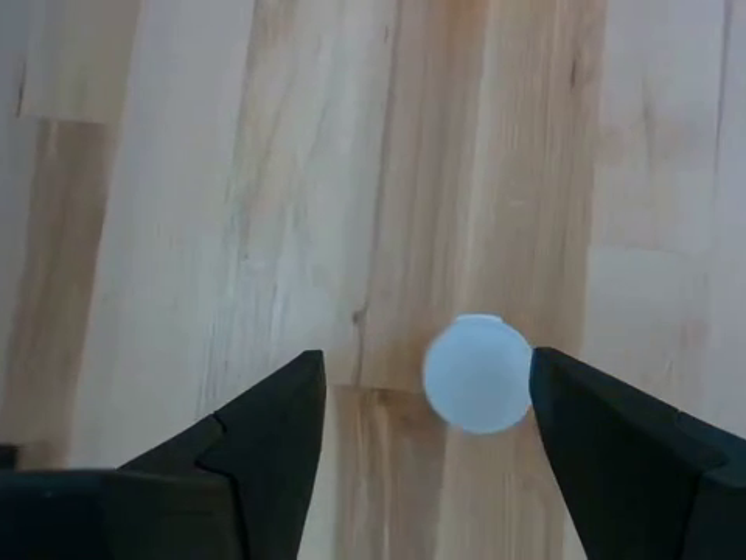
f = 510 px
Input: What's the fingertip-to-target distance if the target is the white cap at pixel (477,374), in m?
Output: 0.013 meters
